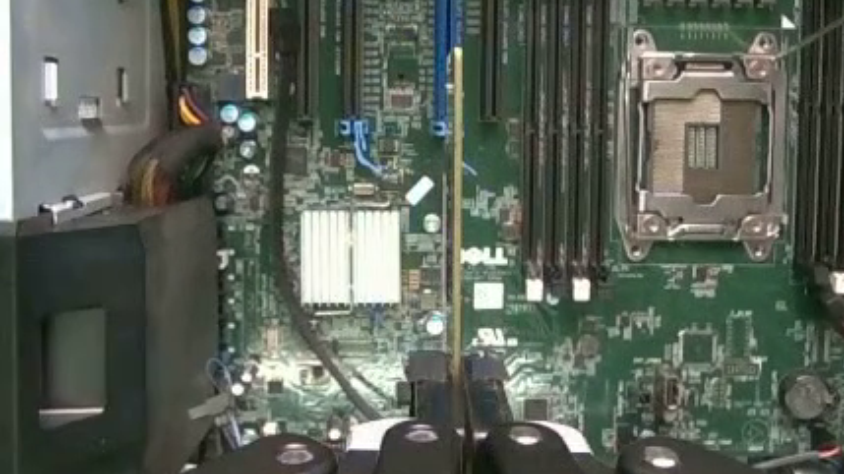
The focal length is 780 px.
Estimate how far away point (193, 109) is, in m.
0.313
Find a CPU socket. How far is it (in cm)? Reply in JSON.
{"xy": [701, 148], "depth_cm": 34.8}
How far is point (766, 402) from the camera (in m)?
0.356
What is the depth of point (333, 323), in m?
0.350
